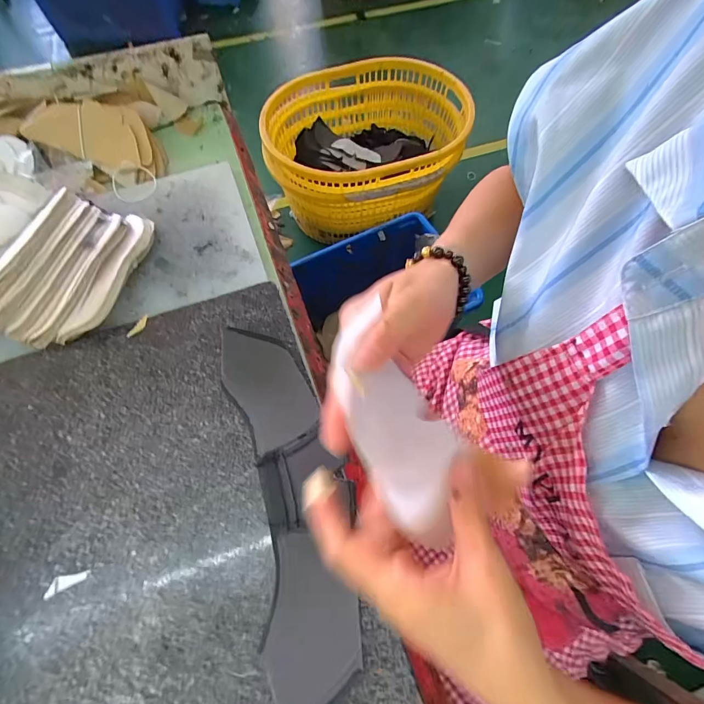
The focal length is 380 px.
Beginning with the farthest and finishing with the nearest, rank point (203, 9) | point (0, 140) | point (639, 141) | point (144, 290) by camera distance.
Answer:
1. point (203, 9)
2. point (0, 140)
3. point (144, 290)
4. point (639, 141)

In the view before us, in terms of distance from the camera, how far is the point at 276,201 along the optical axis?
4.776 ft

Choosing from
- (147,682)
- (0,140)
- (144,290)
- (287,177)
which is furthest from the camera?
(287,177)

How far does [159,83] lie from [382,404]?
58.8 centimetres

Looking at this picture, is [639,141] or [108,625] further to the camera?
[108,625]

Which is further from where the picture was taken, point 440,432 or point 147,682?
point 147,682

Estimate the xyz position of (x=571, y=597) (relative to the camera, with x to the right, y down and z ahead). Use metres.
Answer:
(0.193, 0.216, 0.337)

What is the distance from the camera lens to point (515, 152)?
268 millimetres

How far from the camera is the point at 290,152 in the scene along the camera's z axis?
1.314 metres

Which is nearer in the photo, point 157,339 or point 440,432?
point 440,432

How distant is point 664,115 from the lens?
0.619ft

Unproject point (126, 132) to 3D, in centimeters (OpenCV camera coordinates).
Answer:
(-29.1, -28.3, 49.6)

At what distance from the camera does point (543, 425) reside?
0.873 feet

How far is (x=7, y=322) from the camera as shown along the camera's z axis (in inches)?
14.81

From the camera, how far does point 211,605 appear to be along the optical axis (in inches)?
12.02

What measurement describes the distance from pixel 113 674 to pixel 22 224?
46.2 centimetres

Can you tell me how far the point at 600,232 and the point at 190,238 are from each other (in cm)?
41.1

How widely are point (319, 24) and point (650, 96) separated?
2.360 m

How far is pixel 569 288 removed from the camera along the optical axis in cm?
23.7

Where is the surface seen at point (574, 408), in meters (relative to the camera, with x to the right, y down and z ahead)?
(0.140, 0.036, 0.241)

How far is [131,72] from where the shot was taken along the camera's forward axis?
20.41 inches

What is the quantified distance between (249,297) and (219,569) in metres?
0.257

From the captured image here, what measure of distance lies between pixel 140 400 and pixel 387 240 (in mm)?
619
